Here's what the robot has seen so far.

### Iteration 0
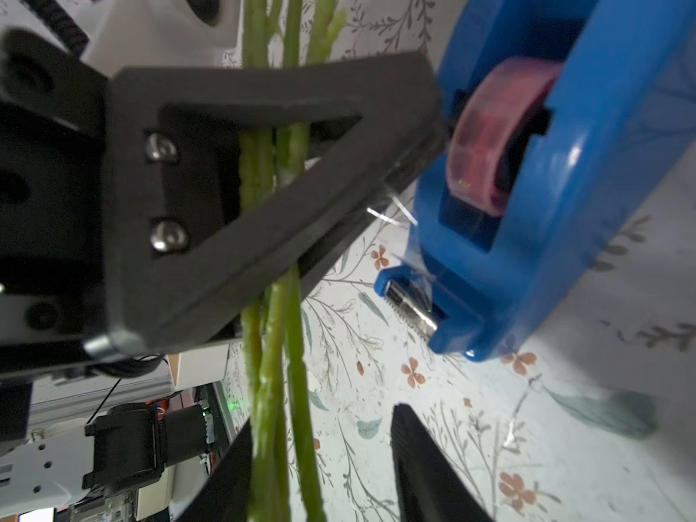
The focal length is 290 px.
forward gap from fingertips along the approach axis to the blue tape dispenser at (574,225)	1.0 cm

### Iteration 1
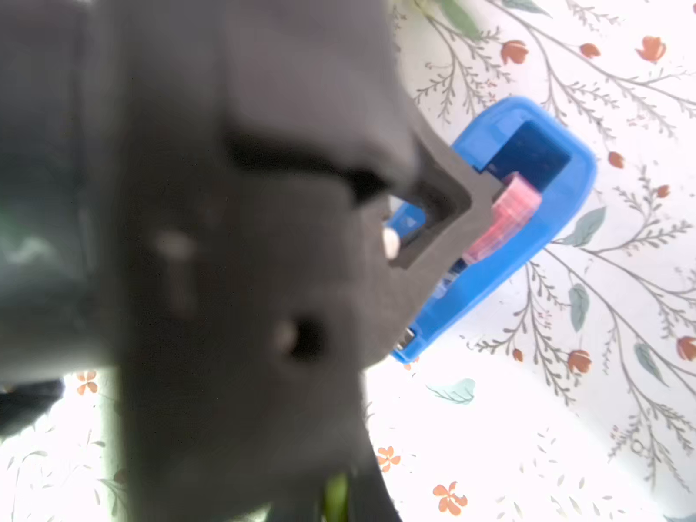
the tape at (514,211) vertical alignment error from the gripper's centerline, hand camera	Up: 5.3 cm

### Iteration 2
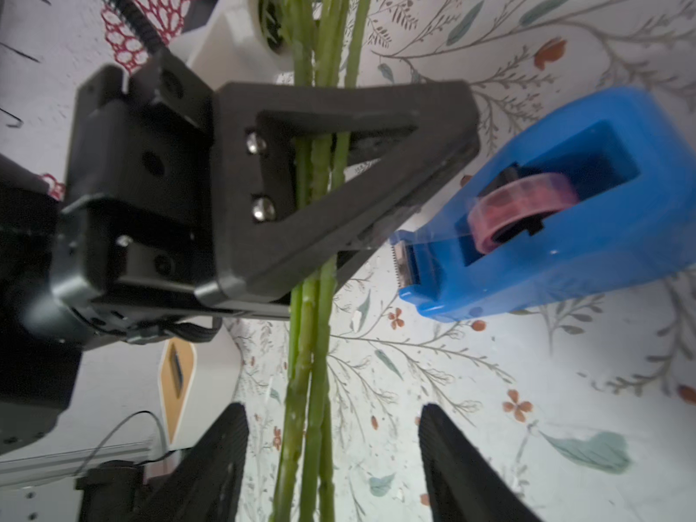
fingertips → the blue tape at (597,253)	10.0 cm
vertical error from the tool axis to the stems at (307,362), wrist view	Up: 1.6 cm
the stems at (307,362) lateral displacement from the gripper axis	Left: 0.9 cm
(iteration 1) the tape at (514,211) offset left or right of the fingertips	Right: 6.6 cm

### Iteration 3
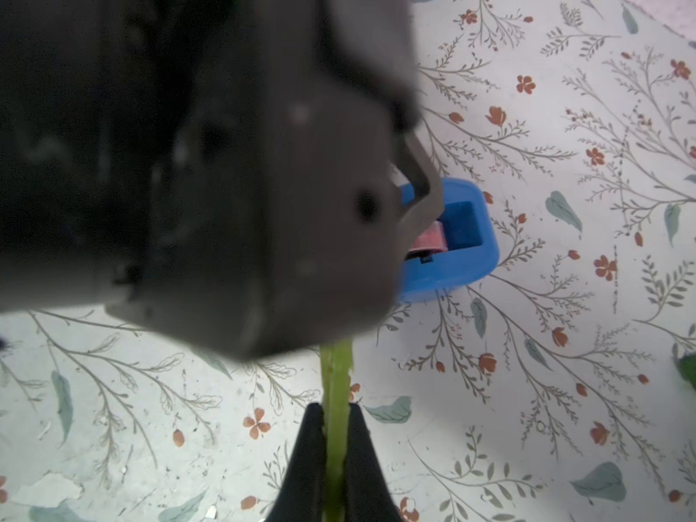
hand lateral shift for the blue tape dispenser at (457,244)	Right: 6.4 cm

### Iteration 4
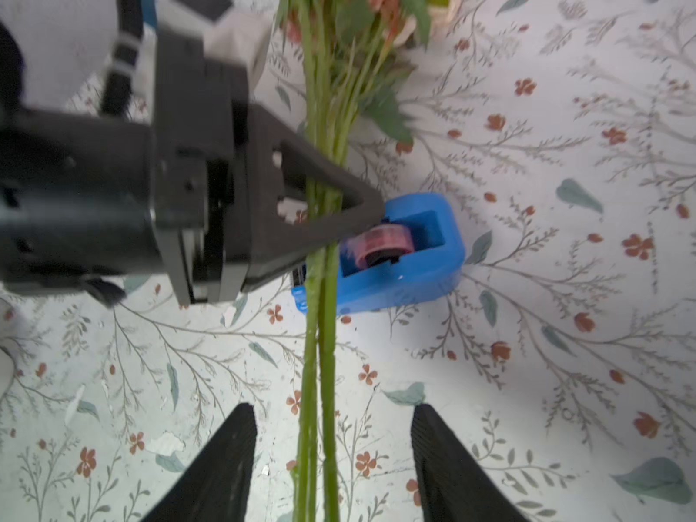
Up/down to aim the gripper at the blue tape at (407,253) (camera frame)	Up

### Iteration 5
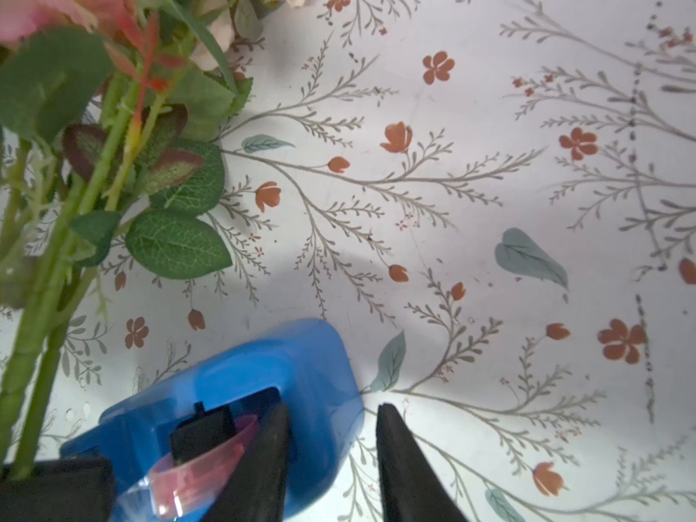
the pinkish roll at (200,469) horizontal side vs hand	Left
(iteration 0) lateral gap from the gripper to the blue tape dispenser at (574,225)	Right: 6.3 cm
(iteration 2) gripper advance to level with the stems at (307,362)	0.8 cm
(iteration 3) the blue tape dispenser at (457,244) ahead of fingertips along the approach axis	7.8 cm
